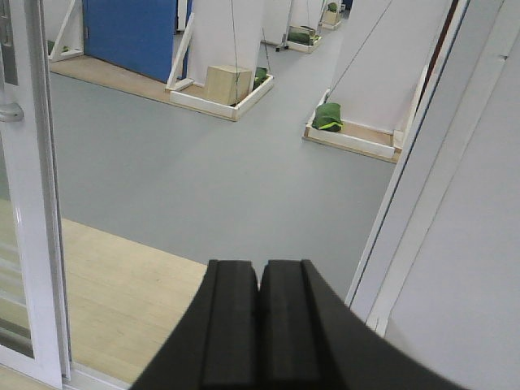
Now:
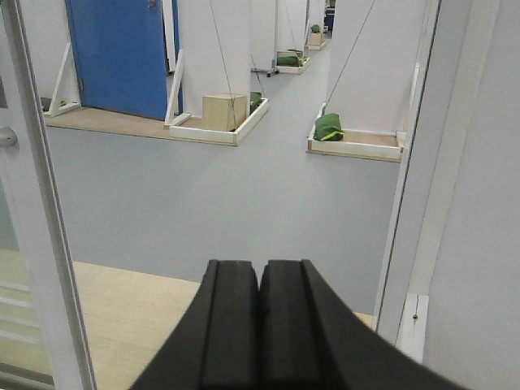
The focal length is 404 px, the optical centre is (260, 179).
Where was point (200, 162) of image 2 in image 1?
[196, 132]
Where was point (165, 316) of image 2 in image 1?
[143, 285]
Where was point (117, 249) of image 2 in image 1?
[104, 211]
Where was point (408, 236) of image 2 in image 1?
[380, 265]
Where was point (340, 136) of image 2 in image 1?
[338, 128]
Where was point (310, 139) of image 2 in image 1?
[308, 126]
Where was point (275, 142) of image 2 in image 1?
[274, 123]
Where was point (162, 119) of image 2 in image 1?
[164, 82]
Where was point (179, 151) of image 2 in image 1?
[177, 118]
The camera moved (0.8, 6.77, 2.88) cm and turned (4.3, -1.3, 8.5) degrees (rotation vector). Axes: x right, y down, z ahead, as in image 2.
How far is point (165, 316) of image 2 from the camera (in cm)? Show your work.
In image 1: (143, 285)
Lens distortion: small
With the camera's turn undone = (143, 285) rotated by (-4.3, 1.3, -8.5) degrees = (170, 333)
Parallax in y = 333 - 316 = 17 px
Pixels from centre = 333 - 179 = 154 px
Depth = (focal length * move down - pixels from centre * move ahead) / parallax = (404 * 6.77 - 154 * 2.88) / 17 = (2735.08 - 443.52) / 17 = 2291.56 / 17 = 134.8 cm
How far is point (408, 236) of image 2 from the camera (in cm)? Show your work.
In image 1: (380, 265)
Lens distortion: small
With the camera's turn undone = (380, 265) rotated by (-4.3, 1.3, -8.5) degrees = (406, 278)
Parallax in y = 278 - 236 = 42 px
Pixels from centre = 278 - 179 = 99 px
Depth = (focal length * move down - pixels from centre * move ahead) / parallax = (404 * 6.77 - 99 * 2.88) / 42 = (2735.08 - 285.12) / 42 = 2449.96 / 42 = 58.3 cm
